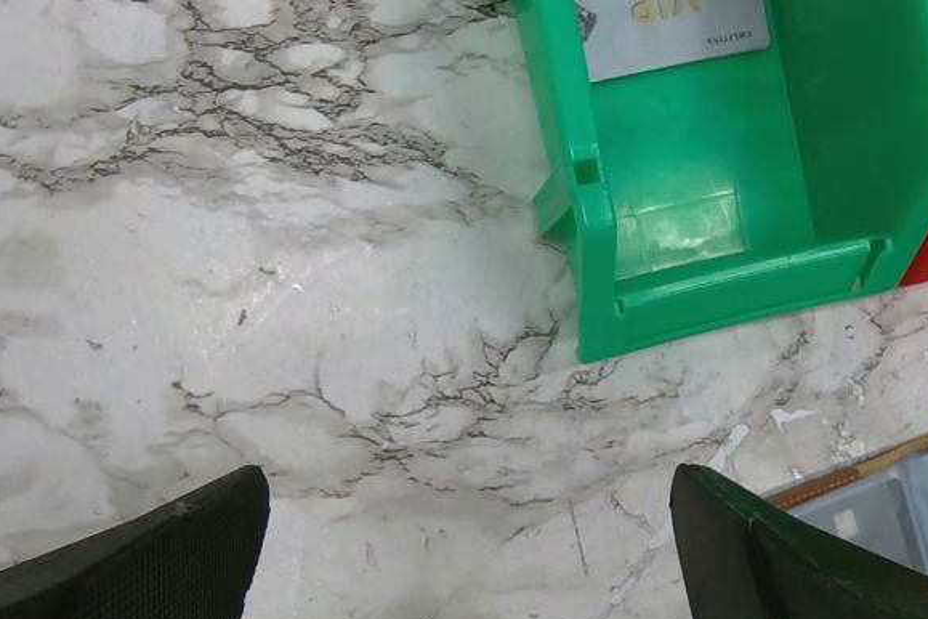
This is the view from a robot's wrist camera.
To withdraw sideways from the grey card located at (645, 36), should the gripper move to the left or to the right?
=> left
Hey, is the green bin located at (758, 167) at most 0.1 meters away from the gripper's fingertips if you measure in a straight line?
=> No
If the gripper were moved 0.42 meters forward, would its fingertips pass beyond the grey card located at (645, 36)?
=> Yes
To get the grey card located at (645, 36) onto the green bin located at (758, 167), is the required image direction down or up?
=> down
